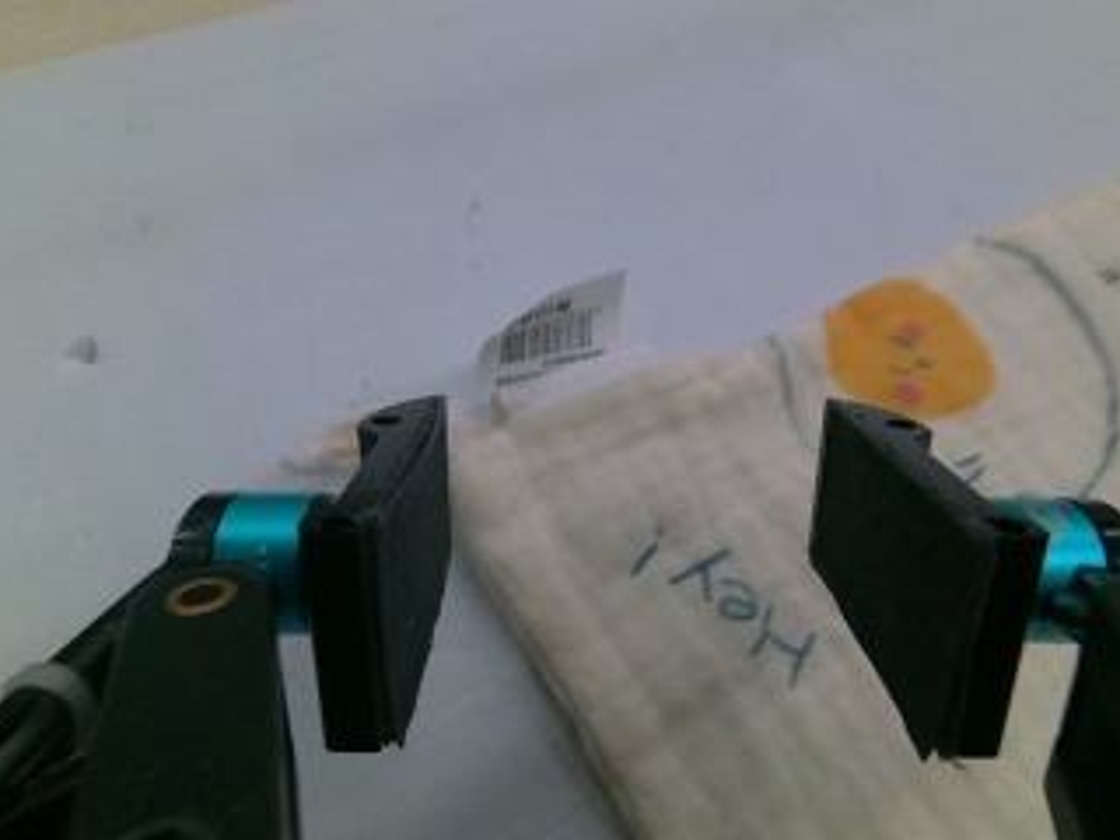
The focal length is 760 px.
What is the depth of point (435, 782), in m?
0.109
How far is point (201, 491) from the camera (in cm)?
13.1
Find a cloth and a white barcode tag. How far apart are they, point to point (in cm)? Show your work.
Cloth: at (1086, 344), depth ≈ 16.1 cm
White barcode tag: at (561, 334), depth ≈ 15.1 cm
Gap across the image ≈ 11.2 cm
Depth gap = 16.1 − 15.1 = 1.0 cm
Total distance = √(gap across the image² + depth gap²) = √(11.2² + 1.0²) = 11.2 cm
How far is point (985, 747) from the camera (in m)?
0.070
